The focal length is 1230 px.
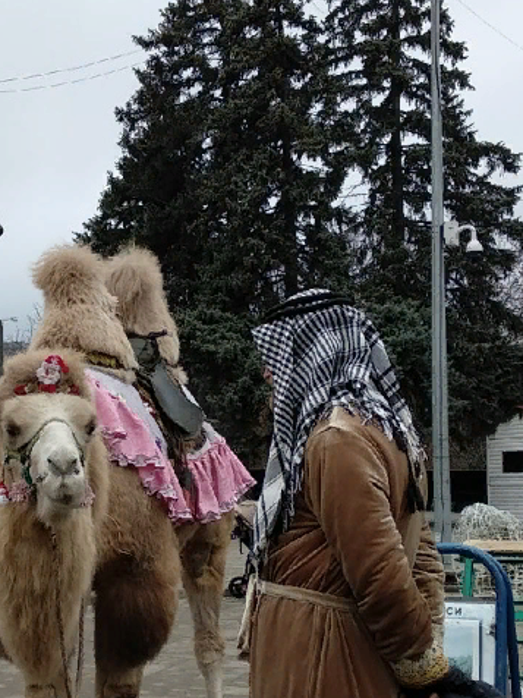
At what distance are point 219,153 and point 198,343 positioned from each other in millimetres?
5028

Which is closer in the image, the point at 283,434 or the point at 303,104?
the point at 283,434

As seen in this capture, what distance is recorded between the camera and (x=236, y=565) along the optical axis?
1936 cm

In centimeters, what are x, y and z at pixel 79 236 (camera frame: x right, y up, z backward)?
(-463, 285, -3130)

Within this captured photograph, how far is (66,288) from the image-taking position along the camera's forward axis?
21.0 ft

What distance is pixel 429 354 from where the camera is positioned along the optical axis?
27.3 m

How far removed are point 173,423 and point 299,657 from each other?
389 centimetres

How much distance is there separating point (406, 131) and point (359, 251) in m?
2.99

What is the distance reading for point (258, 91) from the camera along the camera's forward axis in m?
28.3

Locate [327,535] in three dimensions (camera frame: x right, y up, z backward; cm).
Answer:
(15, -44, -289)

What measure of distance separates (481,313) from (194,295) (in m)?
6.70

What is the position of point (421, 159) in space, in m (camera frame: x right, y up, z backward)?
(3.63, 4.33, -29.11)

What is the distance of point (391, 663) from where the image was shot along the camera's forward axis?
9.45 feet

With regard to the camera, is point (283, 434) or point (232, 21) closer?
point (283, 434)

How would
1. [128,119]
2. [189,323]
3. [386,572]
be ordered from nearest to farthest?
[386,572] < [189,323] < [128,119]

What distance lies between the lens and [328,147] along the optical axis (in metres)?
28.0

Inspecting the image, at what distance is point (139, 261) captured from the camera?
7.62m

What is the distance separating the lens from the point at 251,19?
95.2 feet

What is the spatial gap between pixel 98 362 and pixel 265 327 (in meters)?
3.03

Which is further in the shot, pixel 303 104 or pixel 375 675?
pixel 303 104

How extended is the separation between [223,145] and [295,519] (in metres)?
26.1

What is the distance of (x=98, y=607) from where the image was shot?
573cm

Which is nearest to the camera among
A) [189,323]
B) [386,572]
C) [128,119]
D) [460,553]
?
[386,572]
